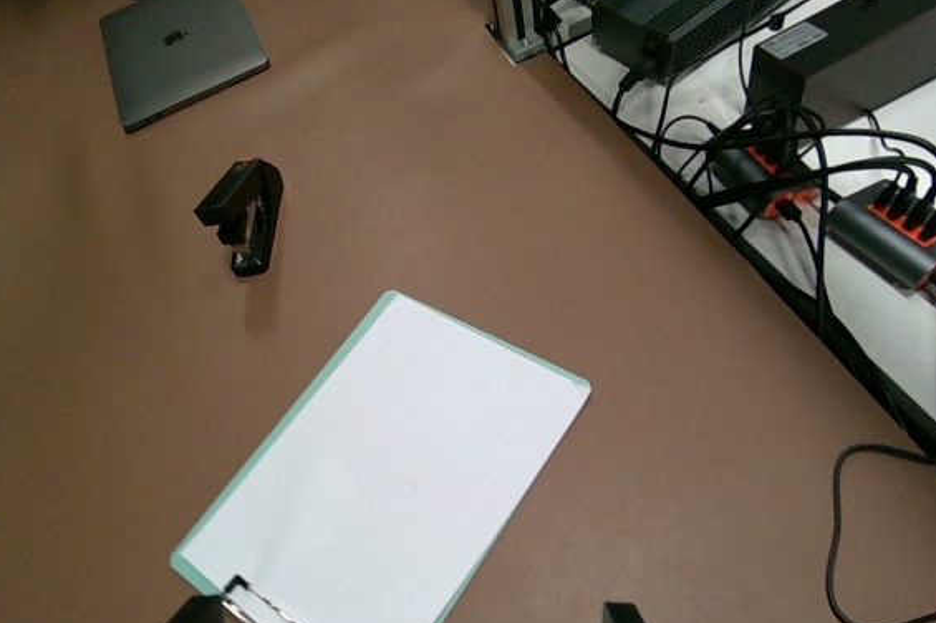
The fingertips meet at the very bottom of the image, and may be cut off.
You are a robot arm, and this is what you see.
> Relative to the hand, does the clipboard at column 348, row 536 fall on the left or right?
left
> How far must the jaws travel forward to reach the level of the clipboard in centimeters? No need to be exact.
33
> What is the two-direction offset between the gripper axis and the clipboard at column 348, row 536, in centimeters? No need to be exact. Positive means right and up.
[-7, -10]
